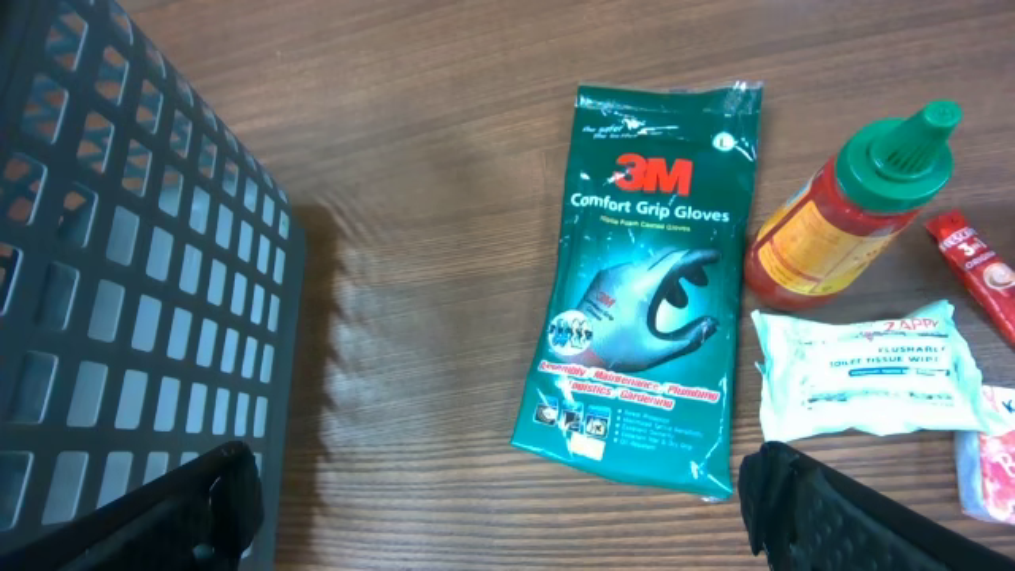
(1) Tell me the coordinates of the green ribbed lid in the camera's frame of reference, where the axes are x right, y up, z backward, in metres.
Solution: 0.159, 0.050, -0.211
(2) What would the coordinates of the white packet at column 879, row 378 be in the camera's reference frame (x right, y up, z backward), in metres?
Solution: 0.214, -0.053, -0.295
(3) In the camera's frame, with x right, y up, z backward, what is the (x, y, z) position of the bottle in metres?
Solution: 0.158, 0.028, -0.252
